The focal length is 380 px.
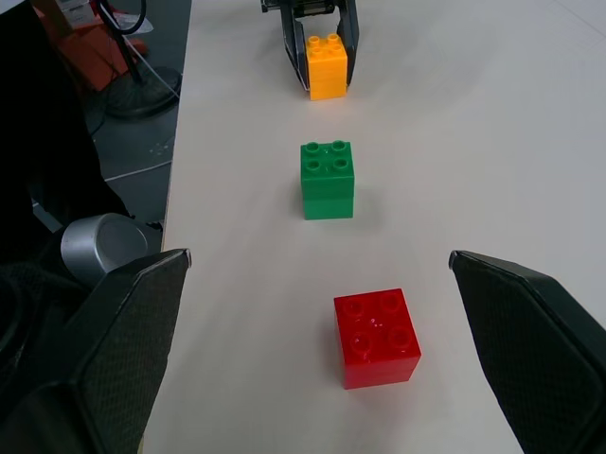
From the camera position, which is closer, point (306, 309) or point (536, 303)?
point (536, 303)

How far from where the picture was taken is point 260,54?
0.371m

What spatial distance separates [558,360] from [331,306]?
0.139 m

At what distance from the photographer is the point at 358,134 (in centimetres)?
28.3

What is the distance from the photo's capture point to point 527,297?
70 mm

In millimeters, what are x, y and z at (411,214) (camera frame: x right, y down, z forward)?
(70, -7, 231)

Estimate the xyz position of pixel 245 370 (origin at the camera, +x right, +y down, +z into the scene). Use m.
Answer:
(-0.026, 0.070, 0.180)

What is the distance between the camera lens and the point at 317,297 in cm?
20.2

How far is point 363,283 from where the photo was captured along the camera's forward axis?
0.205 metres

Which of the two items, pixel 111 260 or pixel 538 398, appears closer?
pixel 538 398

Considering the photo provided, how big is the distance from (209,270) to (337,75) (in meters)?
0.182

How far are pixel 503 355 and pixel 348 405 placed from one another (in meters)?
0.107

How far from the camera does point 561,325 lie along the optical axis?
2.47 inches

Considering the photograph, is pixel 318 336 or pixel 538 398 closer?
pixel 538 398

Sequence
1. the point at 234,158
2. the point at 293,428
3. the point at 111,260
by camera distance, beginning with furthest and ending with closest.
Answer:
the point at 111,260
the point at 234,158
the point at 293,428

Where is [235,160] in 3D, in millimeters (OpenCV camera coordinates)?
(-47, -50, 280)

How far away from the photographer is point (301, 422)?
0.164 metres

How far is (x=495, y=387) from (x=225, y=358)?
134 millimetres

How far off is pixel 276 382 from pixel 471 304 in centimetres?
11.3

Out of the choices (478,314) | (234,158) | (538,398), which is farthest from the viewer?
(234,158)

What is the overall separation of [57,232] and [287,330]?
302 mm

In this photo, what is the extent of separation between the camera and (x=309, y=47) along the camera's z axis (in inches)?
11.54

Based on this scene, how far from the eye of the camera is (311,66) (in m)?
0.284
